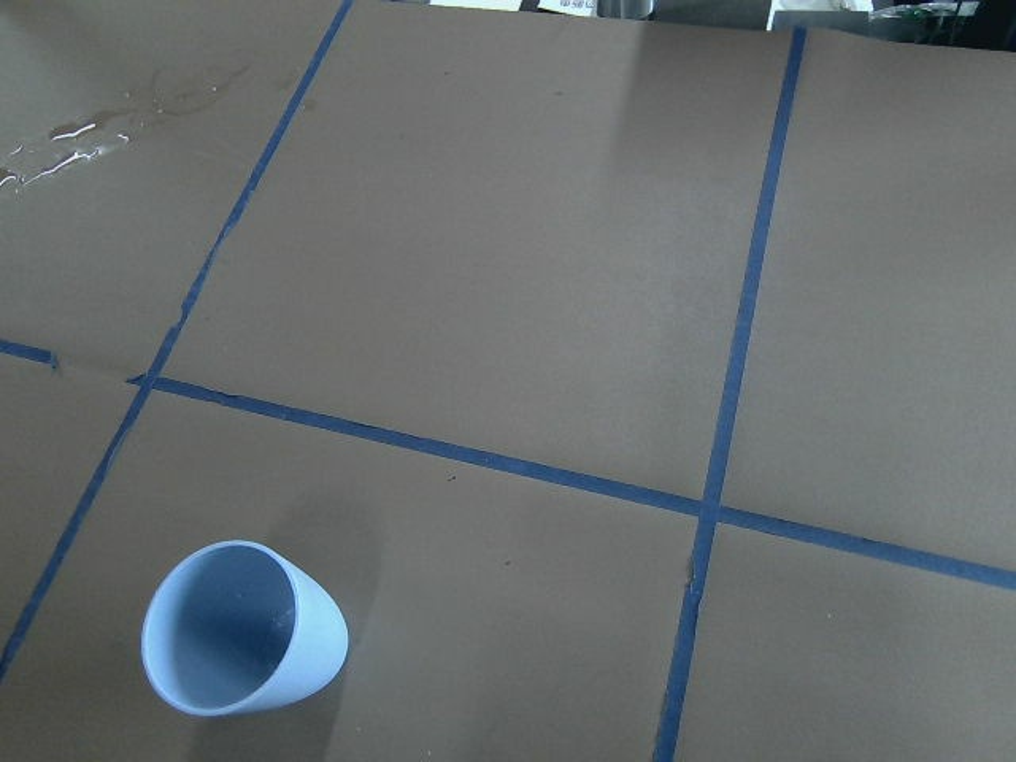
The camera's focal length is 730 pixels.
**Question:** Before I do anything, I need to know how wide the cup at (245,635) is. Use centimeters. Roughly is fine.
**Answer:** 10 centimeters

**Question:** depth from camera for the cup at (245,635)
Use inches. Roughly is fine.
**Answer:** 17 inches

